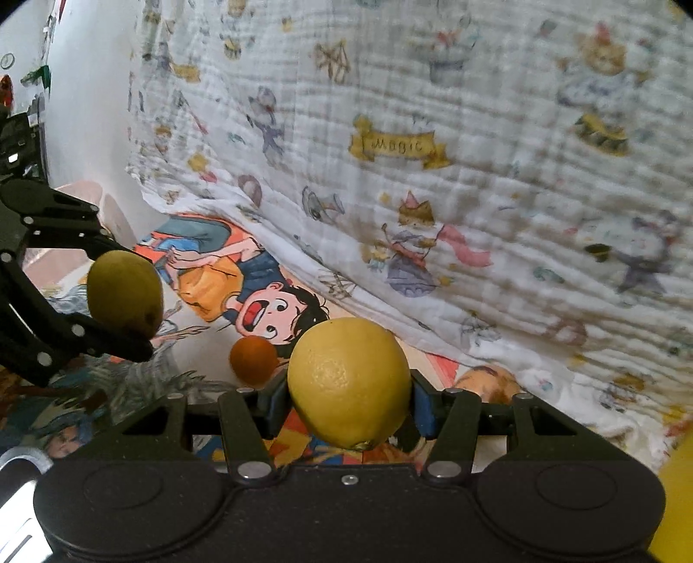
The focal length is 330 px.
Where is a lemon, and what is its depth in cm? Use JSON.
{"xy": [351, 383], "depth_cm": 11.0}
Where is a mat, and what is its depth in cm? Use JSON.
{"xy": [207, 277], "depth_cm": 28.9}
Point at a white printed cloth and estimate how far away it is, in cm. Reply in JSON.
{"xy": [434, 173], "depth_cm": 19.7}
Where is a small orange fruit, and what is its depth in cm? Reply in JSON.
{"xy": [253, 358], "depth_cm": 21.1}
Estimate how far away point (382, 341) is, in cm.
12.5
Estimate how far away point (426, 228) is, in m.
0.217
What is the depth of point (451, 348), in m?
0.253
